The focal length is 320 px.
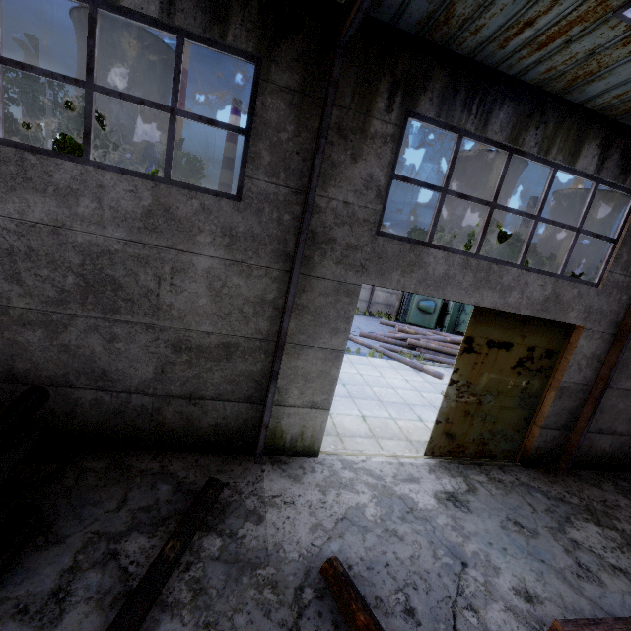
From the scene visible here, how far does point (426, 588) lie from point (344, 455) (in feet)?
9.29

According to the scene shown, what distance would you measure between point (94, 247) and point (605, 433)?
41.1 feet

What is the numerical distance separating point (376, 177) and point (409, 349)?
13.1 meters

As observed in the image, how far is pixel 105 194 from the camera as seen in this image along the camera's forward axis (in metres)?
4.75

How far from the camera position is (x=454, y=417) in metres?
7.57

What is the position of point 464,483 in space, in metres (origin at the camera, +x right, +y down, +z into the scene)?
(3.35, 3.78, 7.09)

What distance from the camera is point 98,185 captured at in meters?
4.70

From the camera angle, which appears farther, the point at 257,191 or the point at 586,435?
the point at 586,435

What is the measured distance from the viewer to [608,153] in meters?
6.23

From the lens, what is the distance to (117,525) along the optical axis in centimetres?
451

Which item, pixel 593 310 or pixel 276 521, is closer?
pixel 276 521

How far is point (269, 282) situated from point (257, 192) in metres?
1.49

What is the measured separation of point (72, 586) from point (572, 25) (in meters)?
9.61

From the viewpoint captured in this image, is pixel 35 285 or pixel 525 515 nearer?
pixel 35 285

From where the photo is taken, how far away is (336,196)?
17.8 feet

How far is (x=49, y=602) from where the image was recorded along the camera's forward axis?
3.53 metres

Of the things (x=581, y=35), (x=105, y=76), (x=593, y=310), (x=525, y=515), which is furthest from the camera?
(x=105, y=76)

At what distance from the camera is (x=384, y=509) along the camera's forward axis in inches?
231

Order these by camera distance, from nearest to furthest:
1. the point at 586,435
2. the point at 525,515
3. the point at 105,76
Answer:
1. the point at 525,515
2. the point at 586,435
3. the point at 105,76

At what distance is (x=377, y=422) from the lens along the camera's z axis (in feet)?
29.6

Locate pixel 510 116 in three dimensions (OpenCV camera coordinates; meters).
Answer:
(3.48, -3.55, 5.64)

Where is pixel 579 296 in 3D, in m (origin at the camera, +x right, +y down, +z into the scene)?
(5.89, -0.43, 7.05)

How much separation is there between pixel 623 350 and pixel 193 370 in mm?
9629
